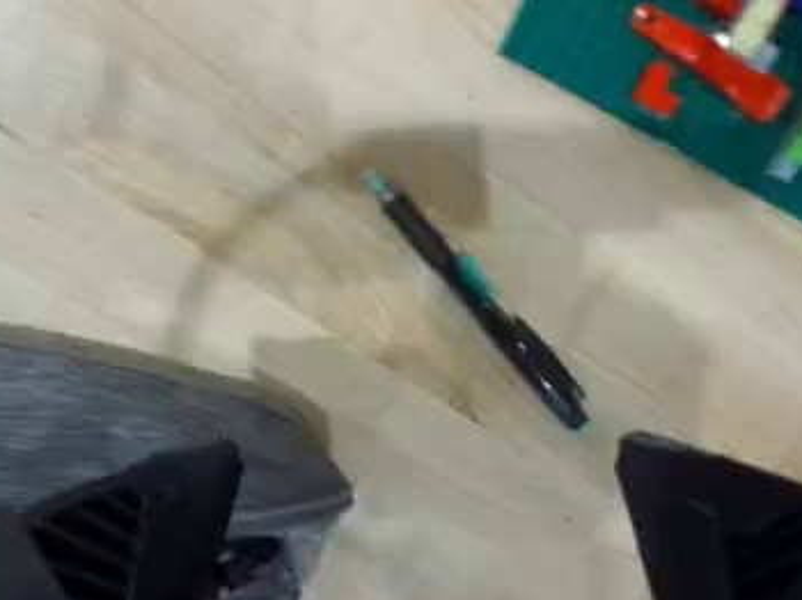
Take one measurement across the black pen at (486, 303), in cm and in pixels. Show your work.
Actual size ~ 13.6 cm
Edges: (375, 172), (585, 420)
Size in pixels = sqrt((585 - 375)**2 + (420 - 172)**2) = 325 px
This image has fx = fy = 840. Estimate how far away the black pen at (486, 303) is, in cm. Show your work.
Depth = focal length * actual size / size in pixels = 840 * 13.6 / 325 = 35.2 cm
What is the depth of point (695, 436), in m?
0.38
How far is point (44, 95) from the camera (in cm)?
31.8
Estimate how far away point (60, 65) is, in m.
0.32
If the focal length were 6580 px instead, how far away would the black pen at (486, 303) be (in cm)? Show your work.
Depth = focal length * actual size / size in pixels = 6580 * 13.6 / 325 = 275.3 cm
